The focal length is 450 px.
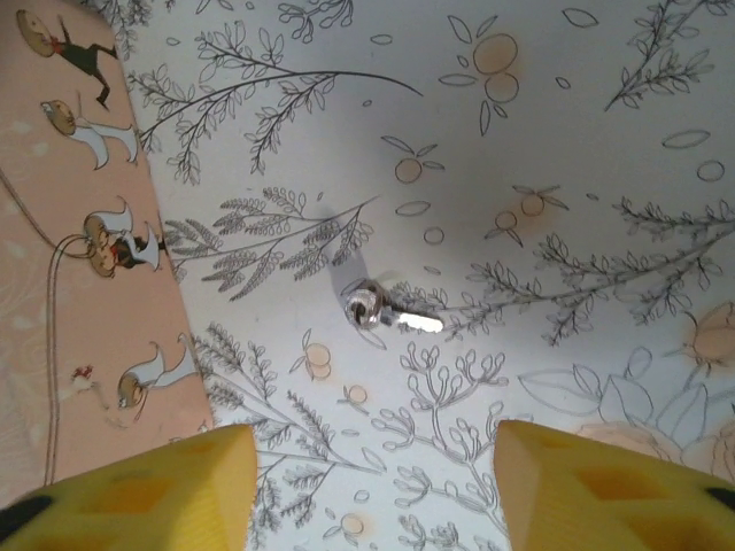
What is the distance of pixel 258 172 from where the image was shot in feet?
0.521

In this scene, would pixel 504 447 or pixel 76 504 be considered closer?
pixel 76 504

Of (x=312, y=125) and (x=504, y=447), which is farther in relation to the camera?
(x=312, y=125)

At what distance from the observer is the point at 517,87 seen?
13.3cm

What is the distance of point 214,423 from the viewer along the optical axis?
18.2 cm

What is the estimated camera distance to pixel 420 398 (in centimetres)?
15.7

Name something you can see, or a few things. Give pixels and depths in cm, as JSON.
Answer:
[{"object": "small silver key", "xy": [391, 313], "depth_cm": 15.5}]

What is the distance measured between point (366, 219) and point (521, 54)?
0.224 feet

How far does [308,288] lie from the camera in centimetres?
16.2

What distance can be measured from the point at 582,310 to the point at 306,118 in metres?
0.109

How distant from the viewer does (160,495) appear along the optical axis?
0.070m

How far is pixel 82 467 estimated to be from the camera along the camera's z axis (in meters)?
0.125

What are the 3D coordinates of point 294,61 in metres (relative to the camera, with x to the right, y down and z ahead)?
(-0.025, -0.071, 0.149)

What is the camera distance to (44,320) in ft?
0.398

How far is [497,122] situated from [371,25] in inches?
1.98

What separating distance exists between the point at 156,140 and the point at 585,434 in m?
0.183

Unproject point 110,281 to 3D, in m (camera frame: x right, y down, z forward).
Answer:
(-0.085, 0.002, 0.145)

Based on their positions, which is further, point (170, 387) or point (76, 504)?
point (170, 387)
